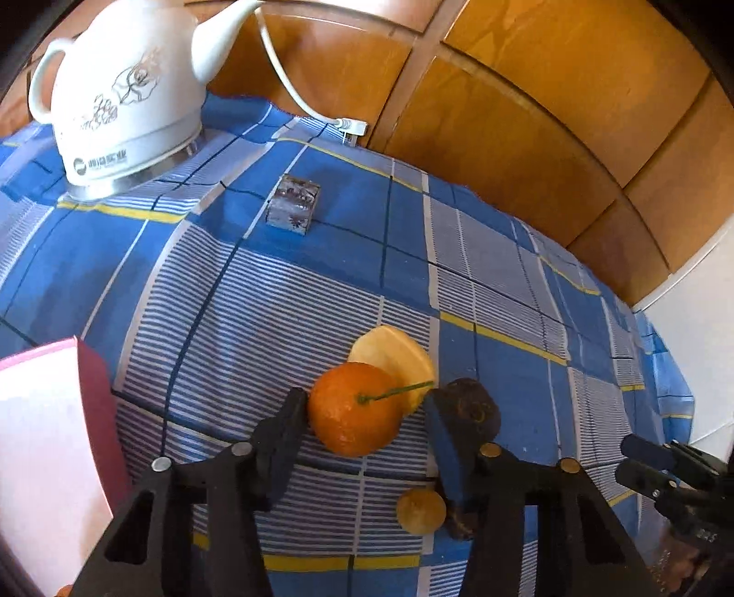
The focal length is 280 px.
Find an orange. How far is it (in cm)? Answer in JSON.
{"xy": [350, 425], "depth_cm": 10.0}
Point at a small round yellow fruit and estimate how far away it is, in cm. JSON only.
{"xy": [421, 509], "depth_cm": 10.4}
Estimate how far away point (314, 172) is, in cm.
22.0
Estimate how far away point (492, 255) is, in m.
0.264
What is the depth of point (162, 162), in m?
0.159
